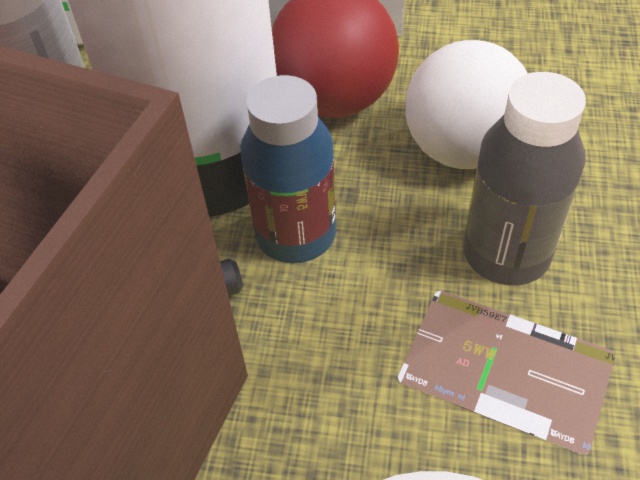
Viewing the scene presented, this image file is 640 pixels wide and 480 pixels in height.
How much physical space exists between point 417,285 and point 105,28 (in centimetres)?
18.5

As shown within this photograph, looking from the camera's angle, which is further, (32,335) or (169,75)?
(169,75)

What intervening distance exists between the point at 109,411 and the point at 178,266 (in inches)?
1.94

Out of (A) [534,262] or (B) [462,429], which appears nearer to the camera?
(B) [462,429]

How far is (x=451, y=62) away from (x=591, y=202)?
0.106m

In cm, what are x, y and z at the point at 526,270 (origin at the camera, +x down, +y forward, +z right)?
(1.4, 36.3, 9.8)

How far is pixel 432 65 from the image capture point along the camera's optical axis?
38.4 cm

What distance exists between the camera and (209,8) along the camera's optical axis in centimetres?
31.1

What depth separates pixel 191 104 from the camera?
344mm

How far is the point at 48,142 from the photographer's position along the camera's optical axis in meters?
0.250

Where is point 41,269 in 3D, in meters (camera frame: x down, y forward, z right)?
(0.007, 0.179, -0.065)

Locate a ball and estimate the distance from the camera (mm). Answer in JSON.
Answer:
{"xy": [459, 99], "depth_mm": 371}

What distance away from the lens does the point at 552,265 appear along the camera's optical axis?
0.379 m

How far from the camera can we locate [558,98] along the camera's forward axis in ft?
0.999

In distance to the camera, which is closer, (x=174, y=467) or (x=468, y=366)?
(x=174, y=467)

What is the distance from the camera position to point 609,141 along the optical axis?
1.407ft

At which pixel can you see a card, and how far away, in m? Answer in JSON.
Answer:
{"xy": [510, 371], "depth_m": 0.344}

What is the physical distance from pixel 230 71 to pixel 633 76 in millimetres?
259

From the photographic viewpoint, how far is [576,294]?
1.209 ft
